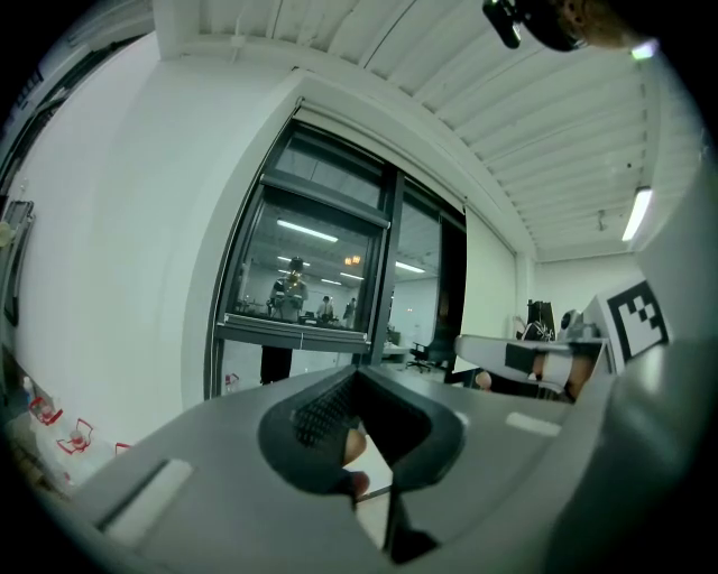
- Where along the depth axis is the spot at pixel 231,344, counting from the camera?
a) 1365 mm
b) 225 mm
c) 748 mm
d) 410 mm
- c
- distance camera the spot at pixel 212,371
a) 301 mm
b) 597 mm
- b
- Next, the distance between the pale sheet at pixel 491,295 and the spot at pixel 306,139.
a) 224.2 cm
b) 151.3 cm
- a
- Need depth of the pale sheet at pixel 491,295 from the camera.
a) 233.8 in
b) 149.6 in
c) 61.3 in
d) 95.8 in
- c
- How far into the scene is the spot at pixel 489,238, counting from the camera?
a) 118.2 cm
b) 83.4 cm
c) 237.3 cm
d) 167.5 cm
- d
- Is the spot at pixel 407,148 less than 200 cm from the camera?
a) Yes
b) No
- a
